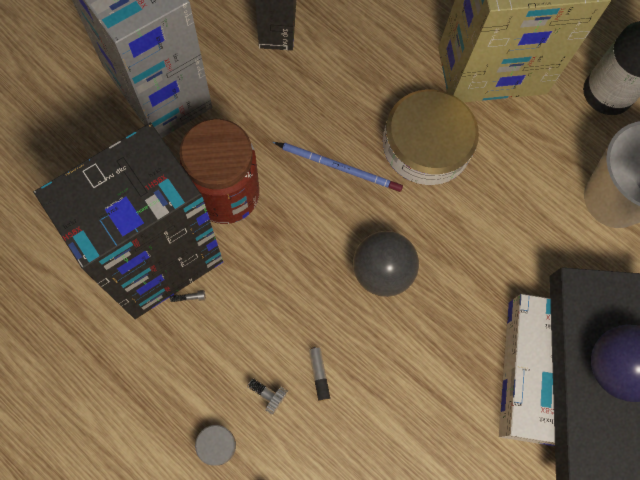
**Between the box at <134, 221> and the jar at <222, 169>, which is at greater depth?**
The jar.

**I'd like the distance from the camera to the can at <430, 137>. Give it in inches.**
25.5 inches.

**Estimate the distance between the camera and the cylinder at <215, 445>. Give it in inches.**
22.6 inches.

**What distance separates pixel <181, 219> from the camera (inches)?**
19.6 inches.

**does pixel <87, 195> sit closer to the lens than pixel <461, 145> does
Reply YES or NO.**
YES.

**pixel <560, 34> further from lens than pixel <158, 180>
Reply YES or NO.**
YES.

